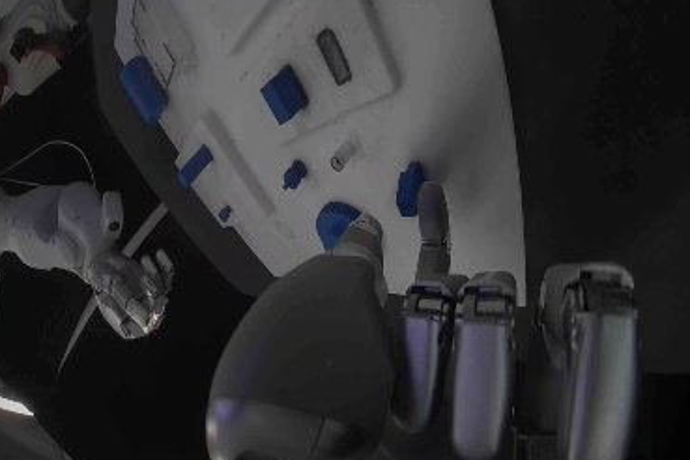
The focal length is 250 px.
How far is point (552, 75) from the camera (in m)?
0.090
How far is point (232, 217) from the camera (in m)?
0.292
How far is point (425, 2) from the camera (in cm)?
9.0
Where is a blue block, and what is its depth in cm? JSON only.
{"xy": [285, 94], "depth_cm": 12.7}
